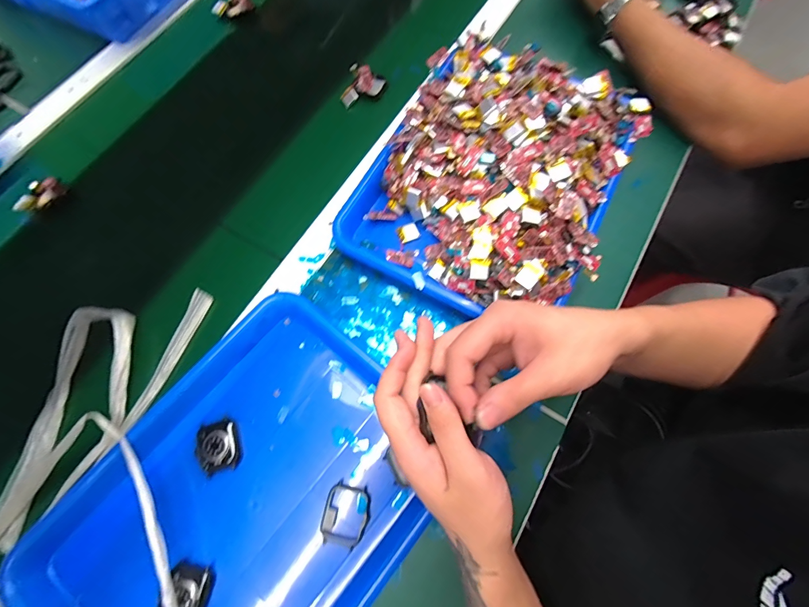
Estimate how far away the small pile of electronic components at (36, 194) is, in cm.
44.3
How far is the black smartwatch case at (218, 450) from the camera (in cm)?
33.9
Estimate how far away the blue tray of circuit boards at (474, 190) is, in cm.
39.6
